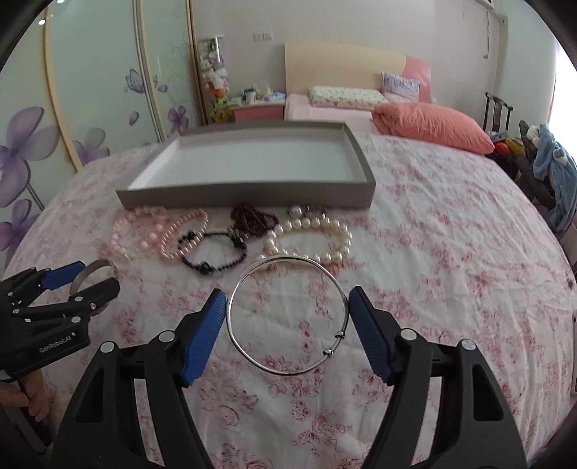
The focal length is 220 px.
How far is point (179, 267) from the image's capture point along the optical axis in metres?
0.188

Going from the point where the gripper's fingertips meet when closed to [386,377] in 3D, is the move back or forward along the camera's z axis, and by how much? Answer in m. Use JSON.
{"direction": "back", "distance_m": 0.071}

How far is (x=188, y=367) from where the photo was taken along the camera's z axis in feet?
0.200

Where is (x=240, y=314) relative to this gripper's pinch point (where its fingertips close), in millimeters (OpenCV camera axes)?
(-37, 24, 29)

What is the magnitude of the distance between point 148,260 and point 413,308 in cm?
25.0

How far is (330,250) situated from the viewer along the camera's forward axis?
0.654 feet

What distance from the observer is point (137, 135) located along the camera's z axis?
1106 millimetres

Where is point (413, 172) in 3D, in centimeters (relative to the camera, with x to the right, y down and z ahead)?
(19.6, -9.5, 29.8)

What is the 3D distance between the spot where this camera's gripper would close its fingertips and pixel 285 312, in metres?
0.037

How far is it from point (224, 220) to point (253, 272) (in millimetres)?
78

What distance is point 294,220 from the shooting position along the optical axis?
221 mm

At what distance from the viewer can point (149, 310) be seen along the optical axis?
0.156m

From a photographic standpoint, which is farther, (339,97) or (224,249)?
(339,97)

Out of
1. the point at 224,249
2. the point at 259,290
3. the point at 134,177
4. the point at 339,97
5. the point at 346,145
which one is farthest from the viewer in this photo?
the point at 339,97

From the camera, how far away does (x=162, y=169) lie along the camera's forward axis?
1.076ft

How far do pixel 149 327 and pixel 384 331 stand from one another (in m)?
0.171

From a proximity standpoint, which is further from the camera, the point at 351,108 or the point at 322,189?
the point at 351,108

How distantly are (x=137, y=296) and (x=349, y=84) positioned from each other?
89.61 inches

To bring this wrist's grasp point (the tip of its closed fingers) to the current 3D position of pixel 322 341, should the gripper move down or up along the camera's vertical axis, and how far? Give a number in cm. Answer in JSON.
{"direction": "down", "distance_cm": 3.9}

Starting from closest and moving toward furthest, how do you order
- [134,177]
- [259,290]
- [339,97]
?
[259,290] → [134,177] → [339,97]

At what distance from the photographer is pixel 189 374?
0.060 metres

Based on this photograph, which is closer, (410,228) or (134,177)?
(410,228)

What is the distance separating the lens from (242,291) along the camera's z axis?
17.2cm

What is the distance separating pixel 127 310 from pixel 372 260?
227 mm

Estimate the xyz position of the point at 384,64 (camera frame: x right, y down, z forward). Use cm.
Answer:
(93.5, -164.3, 152.7)

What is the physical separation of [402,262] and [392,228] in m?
0.045

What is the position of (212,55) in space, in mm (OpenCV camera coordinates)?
(-680, -1616, 1440)
